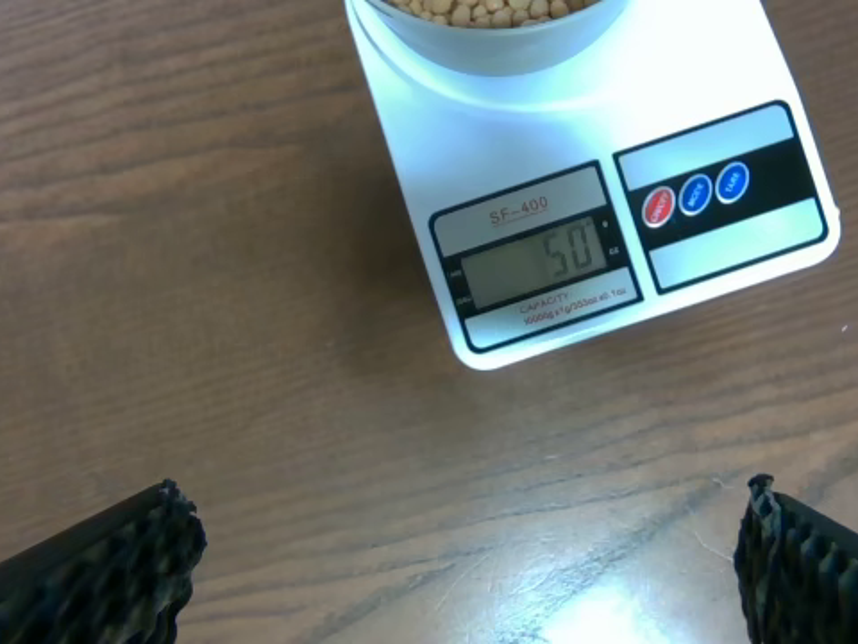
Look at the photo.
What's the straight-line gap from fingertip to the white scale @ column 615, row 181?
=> About 15.8 centimetres.
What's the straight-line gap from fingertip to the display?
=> About 13.9 centimetres.
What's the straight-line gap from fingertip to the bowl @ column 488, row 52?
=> About 14.8 centimetres.
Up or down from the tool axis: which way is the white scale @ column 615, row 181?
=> Up.
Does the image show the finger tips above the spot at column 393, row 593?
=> Yes.
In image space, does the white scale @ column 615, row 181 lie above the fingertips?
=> Yes.
